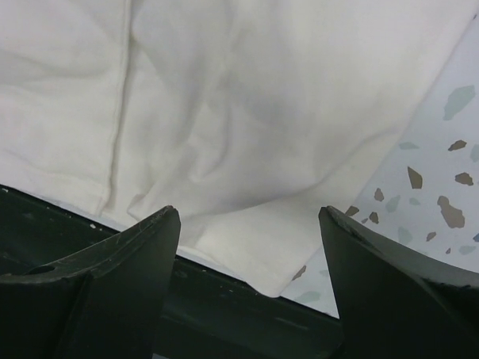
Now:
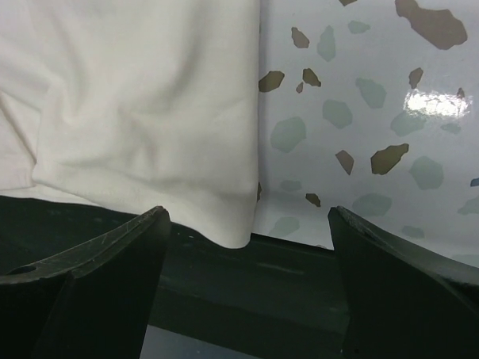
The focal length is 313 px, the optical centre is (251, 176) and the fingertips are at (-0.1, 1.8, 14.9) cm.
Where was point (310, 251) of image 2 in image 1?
[318, 315]
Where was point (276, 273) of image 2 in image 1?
[287, 325]
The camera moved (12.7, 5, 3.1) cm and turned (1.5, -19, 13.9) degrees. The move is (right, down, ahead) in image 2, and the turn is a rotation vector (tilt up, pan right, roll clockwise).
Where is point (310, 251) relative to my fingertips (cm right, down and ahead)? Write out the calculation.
Same point in image 1: (318, 315)
Lens distortion: small
With the camera's turn undone = (318, 315) rotated by (-1.5, 19, -13.9) degrees = (481, 311)
Parallax in x = 481 - 310 = 171 px
Pixels from centre = 481 - 251 = 230 px
Depth = (focal length * move right - pixels from centre * move ahead) / parallax = (313 * 12.7 - 230 * 3.1) / 171 = (3975.1 - 713) / 171 = 3262.1 / 171 = 19.1 cm
Right of the camera = (x - centre x) * depth / focal length = (310 - 251) * 19.1 / 313 = 3.6 cm
Down from the camera = (y - centre y) * depth / focal length = (251 - 176) * 19.1 / 313 = 4.6 cm
Offset = (right, down, depth) - fingertips = (3.6, 4.6, 19.1) - (-0.1, 1.8, 14.9) = (3.7, 2.8, 4.2) cm
Would closing now pinch that exact spot? no
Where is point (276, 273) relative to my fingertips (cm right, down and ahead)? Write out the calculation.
Same point in image 1: (287, 325)
Lens distortion: small
With the camera's turn undone = (287, 325) rotated by (-1.5, 19, -13.9) degrees = (444, 326)
Parallax in x = 444 - 276 = 168 px
Pixels from centre = 444 - 251 = 193 px
Depth = (focal length * move right - pixels from centre * move ahead) / parallax = (313 * 12.7 - 193 * 3.1) / 168 = (3975.1 - 598.3) / 168 = 3376.8 / 168 = 20.1 cm
Right of the camera = (x - centre x) * depth / focal length = (276 - 251) * 20.1 / 313 = 1.6 cm
Down from the camera = (y - centre y) * depth / focal length = (273 - 176) * 20.1 / 313 = 6.2 cm
Offset = (right, down, depth) - fingertips = (1.6, 6.2, 20.1) - (-0.1, 1.8, 14.9) = (1.7, 4.4, 5.2) cm
Would closing now pinch that exact spot? no
